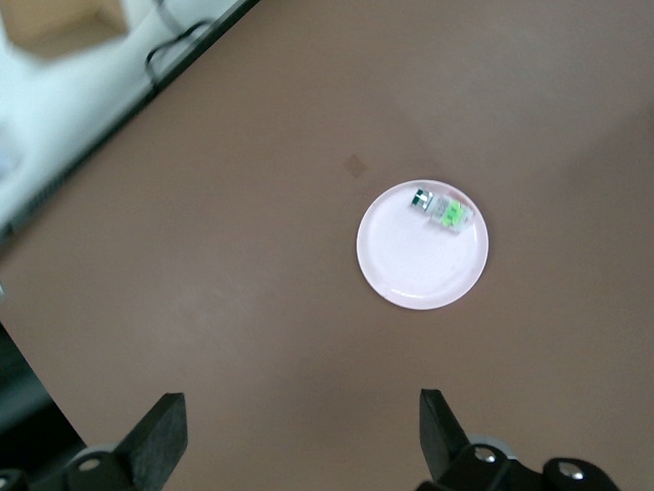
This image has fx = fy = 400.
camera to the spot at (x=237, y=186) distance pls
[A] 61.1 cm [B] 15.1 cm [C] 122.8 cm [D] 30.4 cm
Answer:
[A]
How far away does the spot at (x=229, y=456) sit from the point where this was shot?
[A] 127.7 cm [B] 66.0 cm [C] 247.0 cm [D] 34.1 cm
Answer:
[B]
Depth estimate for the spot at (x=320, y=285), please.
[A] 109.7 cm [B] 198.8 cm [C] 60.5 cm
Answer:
[C]
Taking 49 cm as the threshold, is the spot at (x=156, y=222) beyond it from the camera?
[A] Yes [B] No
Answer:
[A]
